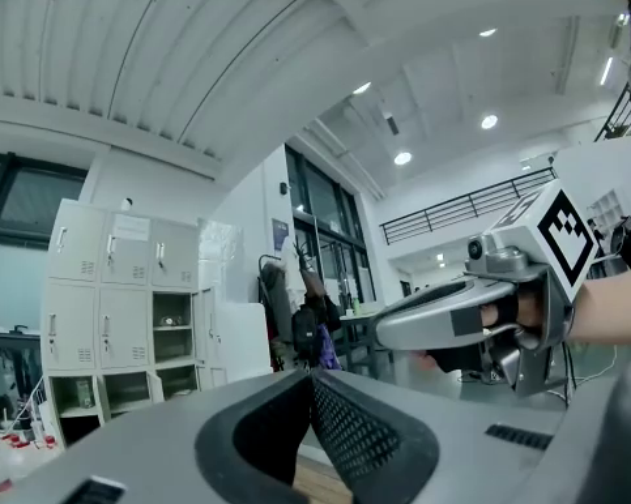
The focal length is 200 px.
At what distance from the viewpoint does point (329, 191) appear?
564.0 cm

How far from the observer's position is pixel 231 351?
3.897 feet

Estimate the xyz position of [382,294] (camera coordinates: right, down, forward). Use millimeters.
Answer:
(1934, 1205, 5477)

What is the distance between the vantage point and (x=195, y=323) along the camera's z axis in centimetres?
110.4

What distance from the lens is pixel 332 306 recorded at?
2.31 m

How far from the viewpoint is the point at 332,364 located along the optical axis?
183.0 cm

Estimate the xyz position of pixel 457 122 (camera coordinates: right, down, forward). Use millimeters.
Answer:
(4248, -4007, 4763)

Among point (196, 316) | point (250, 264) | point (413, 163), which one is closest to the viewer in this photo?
point (196, 316)

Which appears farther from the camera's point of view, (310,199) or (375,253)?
(375,253)

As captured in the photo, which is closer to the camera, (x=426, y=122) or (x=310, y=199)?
(x=310, y=199)

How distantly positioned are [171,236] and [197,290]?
0.41 m

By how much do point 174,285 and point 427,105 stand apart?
21.511 feet

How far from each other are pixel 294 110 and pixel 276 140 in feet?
1.19

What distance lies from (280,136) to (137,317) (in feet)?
5.96

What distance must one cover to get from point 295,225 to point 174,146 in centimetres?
238.4

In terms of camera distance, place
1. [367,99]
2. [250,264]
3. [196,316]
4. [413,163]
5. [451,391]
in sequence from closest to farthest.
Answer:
1. [196,316]
2. [451,391]
3. [250,264]
4. [367,99]
5. [413,163]

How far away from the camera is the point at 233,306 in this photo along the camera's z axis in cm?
131.4

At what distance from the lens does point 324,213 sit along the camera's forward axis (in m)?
4.77

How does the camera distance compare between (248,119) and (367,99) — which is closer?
(248,119)

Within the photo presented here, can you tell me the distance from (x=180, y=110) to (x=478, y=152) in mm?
8228

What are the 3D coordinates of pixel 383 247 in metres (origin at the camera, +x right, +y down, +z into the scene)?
(2.331, -0.180, 6.646)

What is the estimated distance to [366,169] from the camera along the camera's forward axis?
20.893 feet

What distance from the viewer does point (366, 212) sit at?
639.3cm
